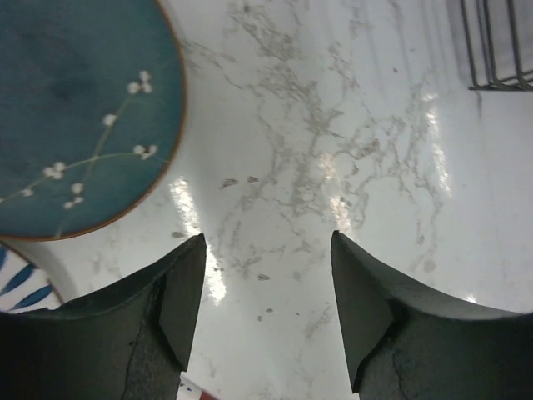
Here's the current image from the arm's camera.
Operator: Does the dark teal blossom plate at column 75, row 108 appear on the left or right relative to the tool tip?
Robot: left
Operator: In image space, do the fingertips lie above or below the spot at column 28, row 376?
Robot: above
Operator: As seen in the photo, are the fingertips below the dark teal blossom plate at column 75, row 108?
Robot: yes
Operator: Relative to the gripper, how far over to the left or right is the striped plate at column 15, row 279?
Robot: left by 0.20 meters
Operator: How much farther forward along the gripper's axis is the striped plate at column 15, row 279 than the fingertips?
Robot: 0.04 meters
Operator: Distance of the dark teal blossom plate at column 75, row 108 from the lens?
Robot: 0.24 meters
